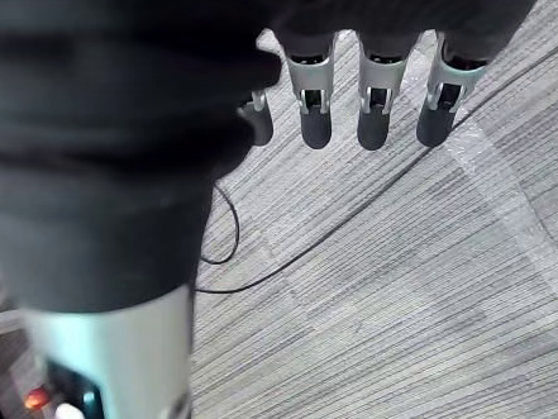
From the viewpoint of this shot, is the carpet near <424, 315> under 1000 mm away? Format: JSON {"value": true}
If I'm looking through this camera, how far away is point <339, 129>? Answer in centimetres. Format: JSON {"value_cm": 67.1}
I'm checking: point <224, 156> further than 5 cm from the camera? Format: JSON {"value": true}
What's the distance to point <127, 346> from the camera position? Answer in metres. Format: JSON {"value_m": 0.067}
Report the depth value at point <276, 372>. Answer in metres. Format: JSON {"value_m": 0.775}
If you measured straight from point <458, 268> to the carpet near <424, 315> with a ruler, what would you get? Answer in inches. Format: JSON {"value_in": 3.9}
